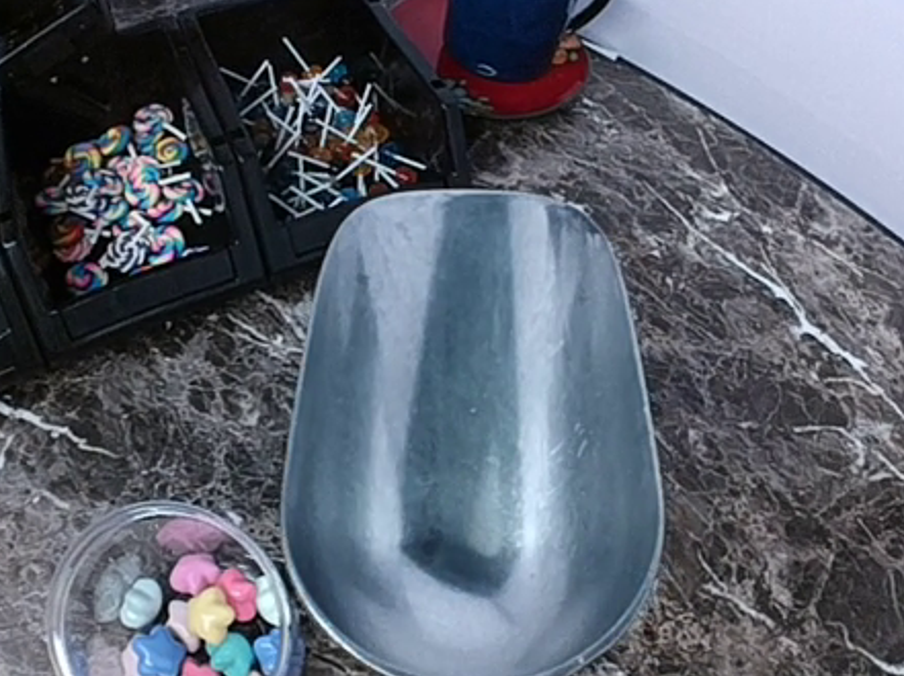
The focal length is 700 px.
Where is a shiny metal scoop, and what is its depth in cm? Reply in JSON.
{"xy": [474, 507], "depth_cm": 11.9}
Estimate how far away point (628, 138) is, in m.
0.479
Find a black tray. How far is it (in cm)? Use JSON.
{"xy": [329, 19], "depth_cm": 42.0}
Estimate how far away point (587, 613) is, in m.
0.100
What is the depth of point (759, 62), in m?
0.478
